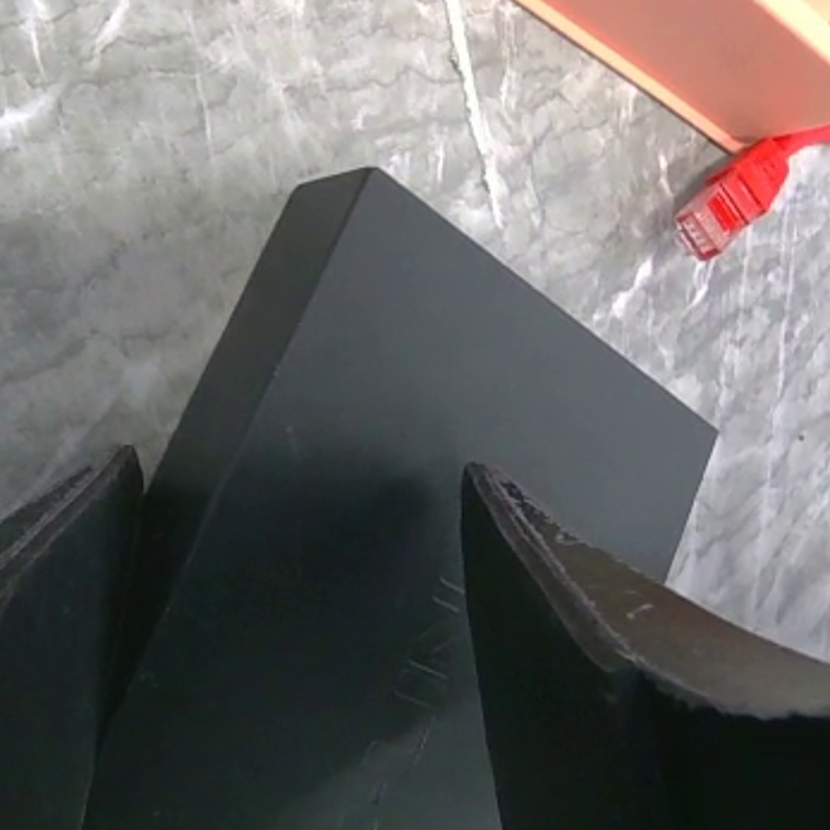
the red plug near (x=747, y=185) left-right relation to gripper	Right.
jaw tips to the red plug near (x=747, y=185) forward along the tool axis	8.2 centimeters.
